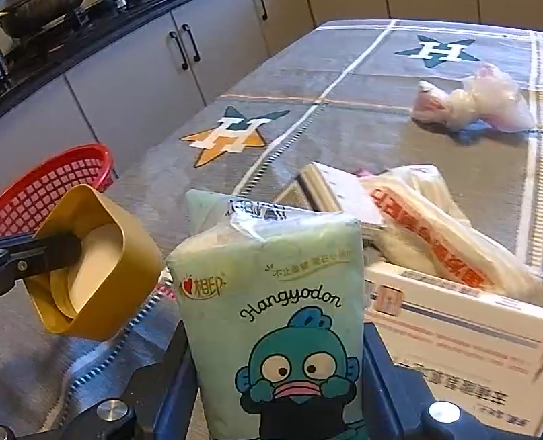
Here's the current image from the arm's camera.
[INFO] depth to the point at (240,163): 34.7 cm.
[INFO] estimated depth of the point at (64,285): 20.2 cm.
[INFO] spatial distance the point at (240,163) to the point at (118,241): 16.7 cm.
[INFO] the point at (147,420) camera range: 7.2 cm.
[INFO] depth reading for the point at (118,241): 19.9 cm.
